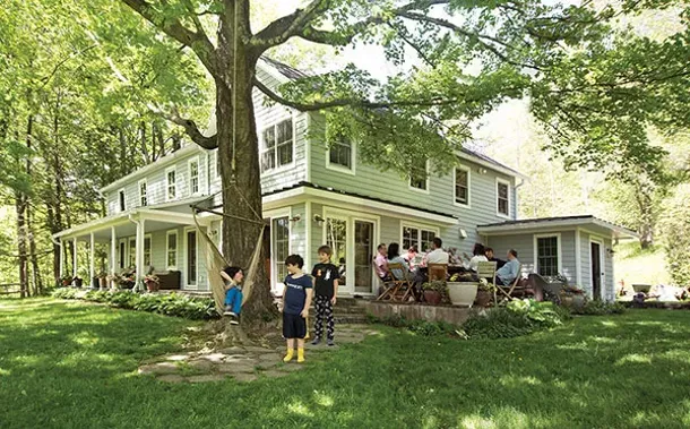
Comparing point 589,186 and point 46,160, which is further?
point 589,186

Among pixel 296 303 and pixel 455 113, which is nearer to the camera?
pixel 296 303

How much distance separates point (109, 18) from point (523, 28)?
721 cm

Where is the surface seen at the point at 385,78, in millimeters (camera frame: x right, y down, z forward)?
(709, -2397, 8203)

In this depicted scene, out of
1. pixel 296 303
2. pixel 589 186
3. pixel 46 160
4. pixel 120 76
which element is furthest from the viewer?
pixel 589 186

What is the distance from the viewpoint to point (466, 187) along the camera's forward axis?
15.8 meters

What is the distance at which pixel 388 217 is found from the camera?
12.5 meters

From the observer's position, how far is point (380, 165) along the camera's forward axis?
956 cm

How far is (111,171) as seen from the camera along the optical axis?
2477cm

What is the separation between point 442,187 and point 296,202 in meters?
6.08

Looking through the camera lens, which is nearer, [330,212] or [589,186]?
[330,212]

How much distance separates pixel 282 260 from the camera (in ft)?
36.9

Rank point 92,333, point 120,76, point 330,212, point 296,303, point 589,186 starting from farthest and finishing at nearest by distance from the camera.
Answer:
point 589,186 → point 330,212 → point 120,76 → point 92,333 → point 296,303

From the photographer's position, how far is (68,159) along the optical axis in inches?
915

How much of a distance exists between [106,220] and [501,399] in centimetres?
1451

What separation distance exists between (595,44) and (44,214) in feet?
91.5

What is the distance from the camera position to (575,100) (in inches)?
320

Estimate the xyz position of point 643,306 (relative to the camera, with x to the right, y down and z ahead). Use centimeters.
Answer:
(947, 291, 1477)

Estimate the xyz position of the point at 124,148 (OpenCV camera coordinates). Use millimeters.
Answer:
(-11832, -3528, 24984)

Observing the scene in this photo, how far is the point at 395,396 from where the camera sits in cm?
425

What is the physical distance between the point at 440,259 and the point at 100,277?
1324cm

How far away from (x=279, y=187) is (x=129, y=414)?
823cm

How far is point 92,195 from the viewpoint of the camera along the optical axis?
24.5 meters
